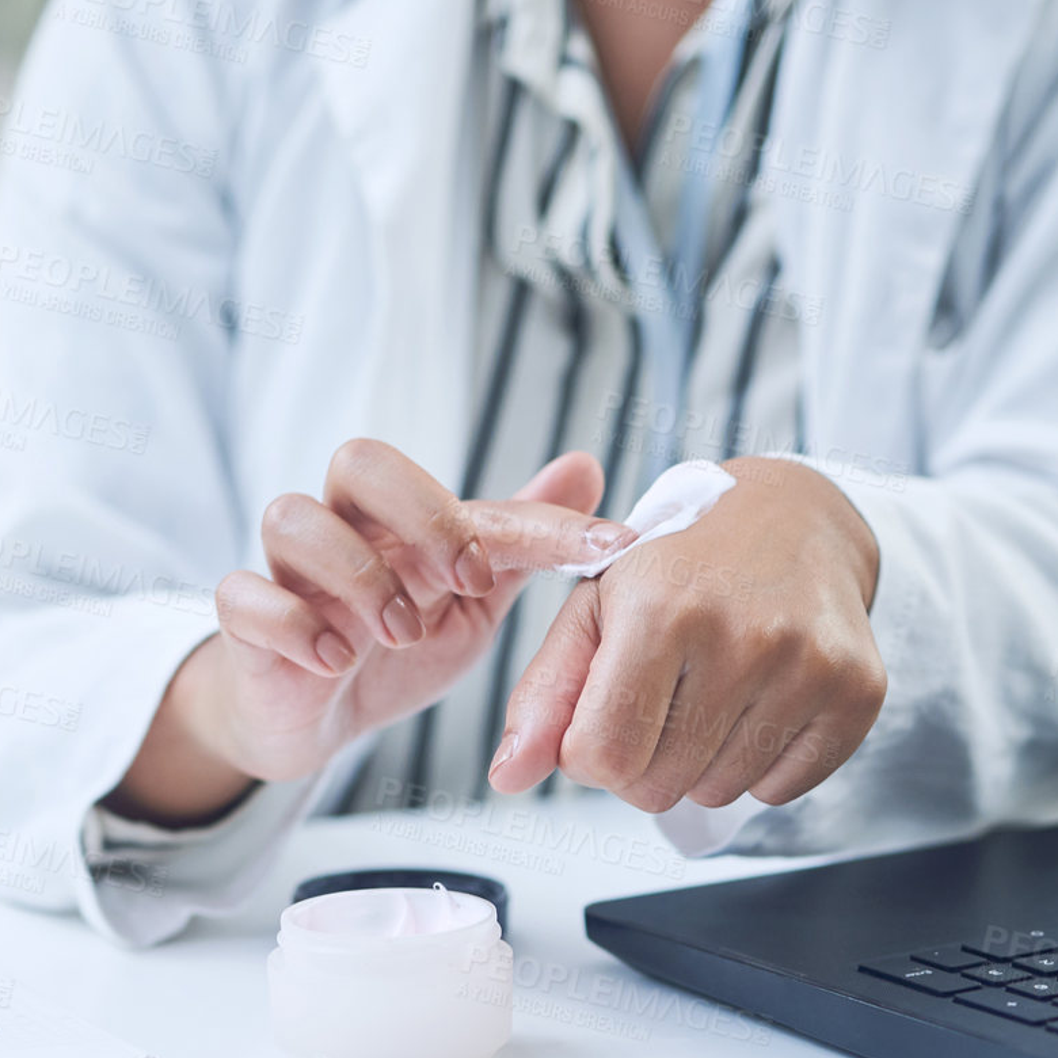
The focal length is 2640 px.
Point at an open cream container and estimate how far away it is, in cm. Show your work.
Position in the image: (389, 985)
Edge pixels: (266, 990), (510, 981)
Apparent size = √((510 − 266)² + (990 − 981)²) = 244 px
True size ≈ 7.0 cm
Distance from the camera = focal length × true size / apparent size = 2640 × 7.0 / 244 = 75.7 cm
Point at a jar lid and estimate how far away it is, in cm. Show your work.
Position in the image: (411, 883)
Edge pixels: (300, 882), (507, 894)
Apparent size = √((507 − 300)² + (894 − 882)²) = 207 px
True size ≈ 6.7 cm
Distance from the camera = focal length × true size / apparent size = 2640 × 6.7 / 207 = 85.4 cm
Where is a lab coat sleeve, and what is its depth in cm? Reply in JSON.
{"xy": [77, 463], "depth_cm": 104.7}
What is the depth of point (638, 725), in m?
0.77
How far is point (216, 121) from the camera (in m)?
1.14
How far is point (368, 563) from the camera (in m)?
0.82
